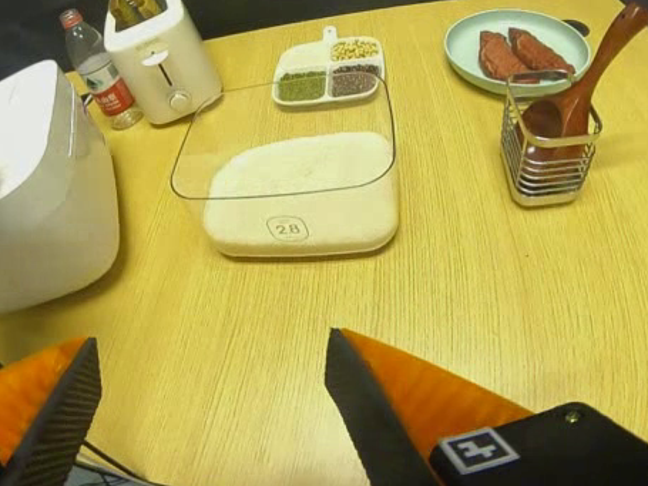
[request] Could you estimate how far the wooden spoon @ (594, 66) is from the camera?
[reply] 28.3 cm
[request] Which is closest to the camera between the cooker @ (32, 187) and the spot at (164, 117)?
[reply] The cooker @ (32, 187)
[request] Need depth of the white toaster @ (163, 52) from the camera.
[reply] 48.8 cm
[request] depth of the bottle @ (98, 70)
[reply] 51.5 cm
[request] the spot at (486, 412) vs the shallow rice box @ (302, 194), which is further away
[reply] The shallow rice box @ (302, 194)
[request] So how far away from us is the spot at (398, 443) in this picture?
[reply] 9.8 cm
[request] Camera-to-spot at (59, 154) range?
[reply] 34.7 cm
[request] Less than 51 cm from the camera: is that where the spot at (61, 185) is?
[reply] Yes
